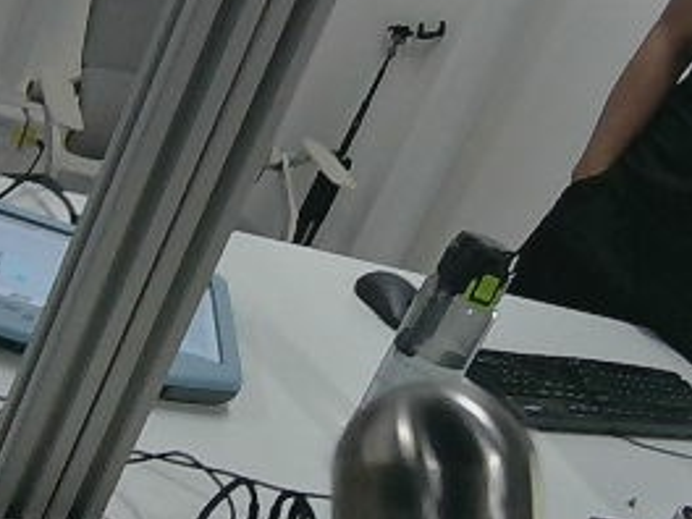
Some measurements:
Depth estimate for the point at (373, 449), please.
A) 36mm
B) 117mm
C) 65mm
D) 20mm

B)

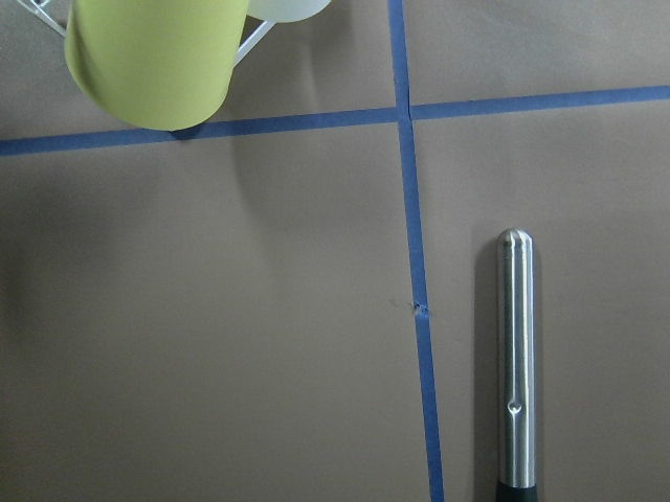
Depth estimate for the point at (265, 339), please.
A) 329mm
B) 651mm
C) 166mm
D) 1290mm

A)

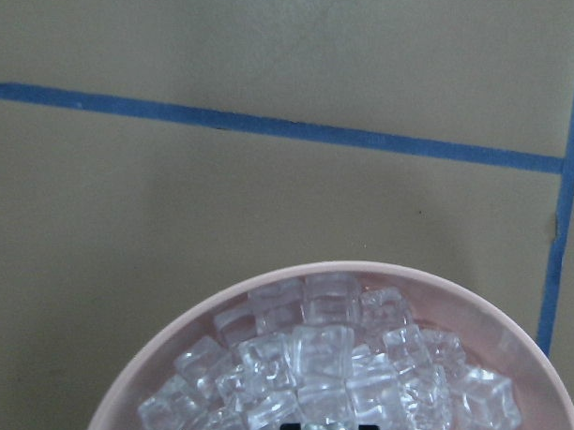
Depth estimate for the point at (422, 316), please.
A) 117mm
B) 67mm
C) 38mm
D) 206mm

D)

